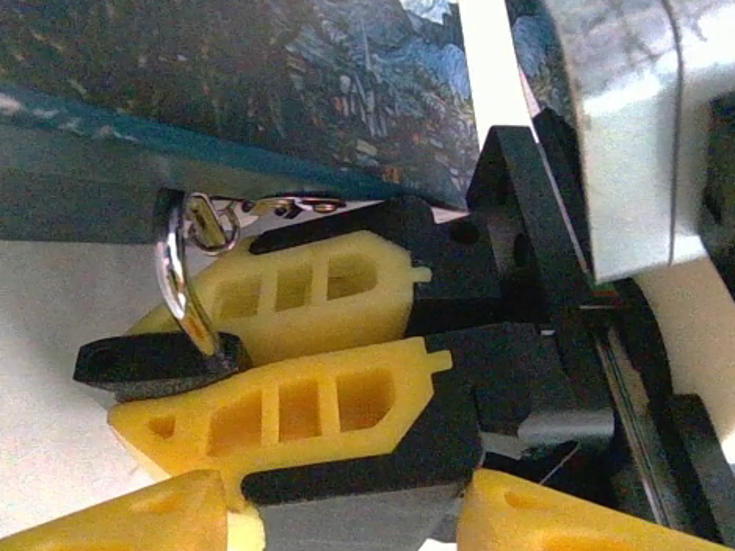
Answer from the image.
How far back from the lens is the spot at pixel (317, 43)? (in inches)
~4.4 in

Report the depth value at the tin box at pixel (138, 24). (in inches)
~3.2 in

How far is the spot at pixel (442, 512) from where the picture was taken? (in inches)
~3.9 in

need distance the tin box at pixel (138, 24) to the spot at pixel (257, 196)
(in inches)
~1.3 in

Okay, the spot at pixel (58, 490) versus the spot at pixel (257, 196): which one's closer to the camera?
the spot at pixel (257, 196)

Estimate depth: the spot at pixel (99, 467). (in inches)
~5.5 in

Is it the case that the spot at pixel (364, 334) lies farther from the camera than the spot at pixel (54, 534)? Reply YES or NO.
YES

